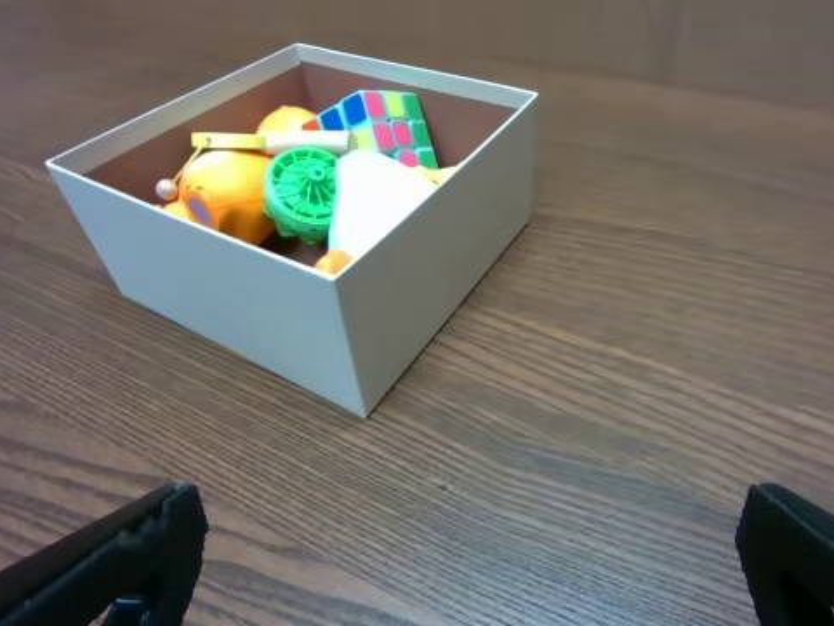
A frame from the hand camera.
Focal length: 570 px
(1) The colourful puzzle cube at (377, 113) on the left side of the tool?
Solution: Yep.
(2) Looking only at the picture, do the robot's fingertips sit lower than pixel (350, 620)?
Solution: Nope.
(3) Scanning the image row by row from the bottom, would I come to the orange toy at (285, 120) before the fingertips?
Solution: Nope.
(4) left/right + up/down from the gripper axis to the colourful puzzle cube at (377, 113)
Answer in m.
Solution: 0.056 m left, 0.037 m up.
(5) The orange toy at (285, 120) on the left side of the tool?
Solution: Yep.
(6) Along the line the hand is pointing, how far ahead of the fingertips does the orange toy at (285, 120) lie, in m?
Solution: Approximately 0.314 m.
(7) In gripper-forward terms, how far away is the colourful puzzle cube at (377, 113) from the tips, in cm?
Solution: Approximately 30.1 cm.
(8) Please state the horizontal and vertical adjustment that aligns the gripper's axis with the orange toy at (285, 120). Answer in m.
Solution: 0.119 m left, 0.031 m up.
